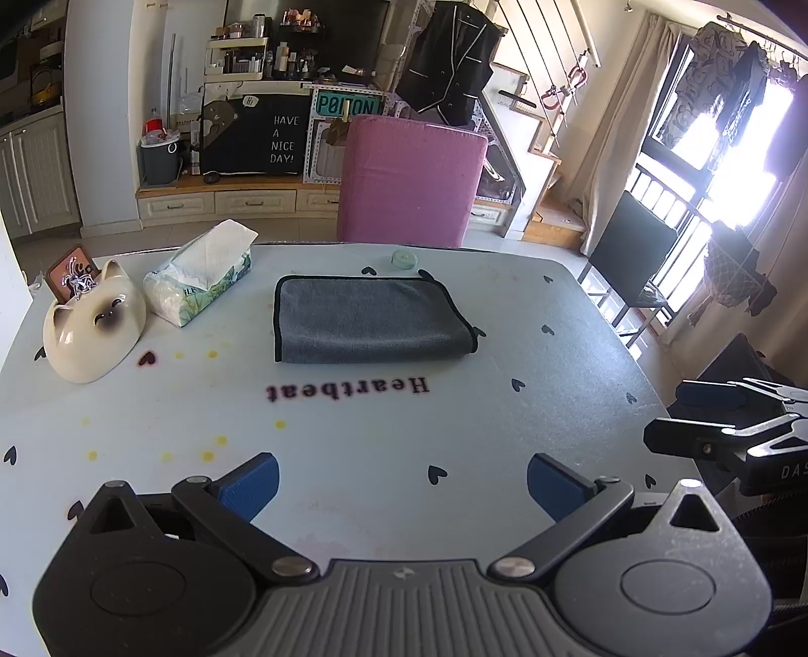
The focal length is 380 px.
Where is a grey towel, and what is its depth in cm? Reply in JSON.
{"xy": [326, 320], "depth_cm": 54.8}
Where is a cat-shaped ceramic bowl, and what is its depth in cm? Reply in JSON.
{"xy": [88, 334], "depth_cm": 35.4}
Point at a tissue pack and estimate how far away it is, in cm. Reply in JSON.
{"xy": [214, 261], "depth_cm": 50.8}
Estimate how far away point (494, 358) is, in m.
0.595
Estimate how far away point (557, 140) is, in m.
2.073
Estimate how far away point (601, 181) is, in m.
2.407
